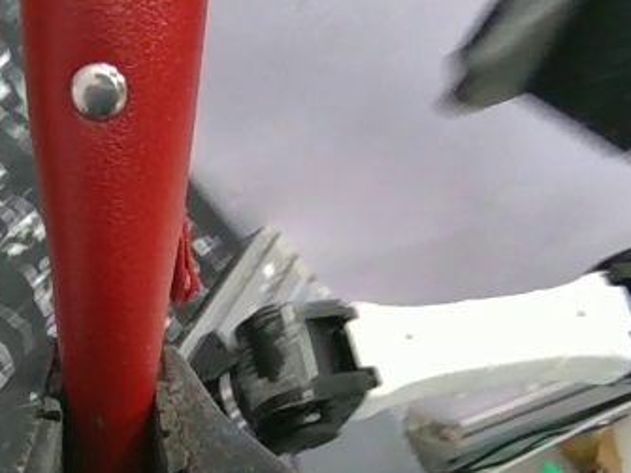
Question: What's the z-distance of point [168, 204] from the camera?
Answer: 10.4 cm

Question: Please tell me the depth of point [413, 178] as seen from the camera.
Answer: 78.8 cm

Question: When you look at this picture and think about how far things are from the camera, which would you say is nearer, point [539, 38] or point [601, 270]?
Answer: Point [539, 38]

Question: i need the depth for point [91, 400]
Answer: 11.1 cm

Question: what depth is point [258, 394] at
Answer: 50.7 cm

